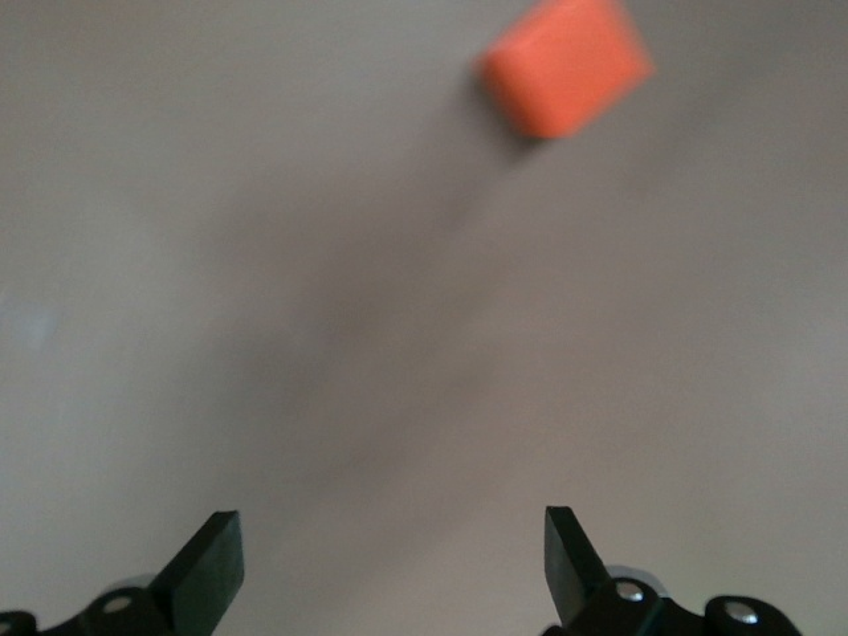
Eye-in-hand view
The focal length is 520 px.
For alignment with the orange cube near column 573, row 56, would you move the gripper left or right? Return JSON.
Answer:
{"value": "right"}
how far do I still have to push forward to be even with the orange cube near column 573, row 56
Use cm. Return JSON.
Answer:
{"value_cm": 7.9}
